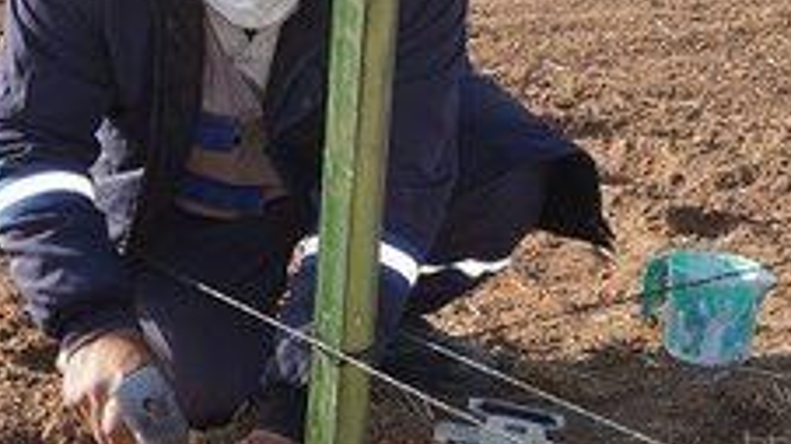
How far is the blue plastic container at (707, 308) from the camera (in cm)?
330.3
